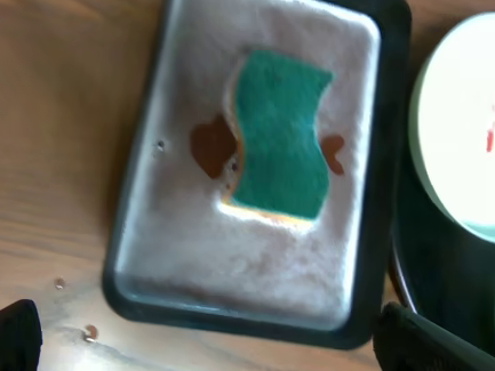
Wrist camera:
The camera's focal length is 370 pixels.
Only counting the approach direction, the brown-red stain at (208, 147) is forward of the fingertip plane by 186 mm.
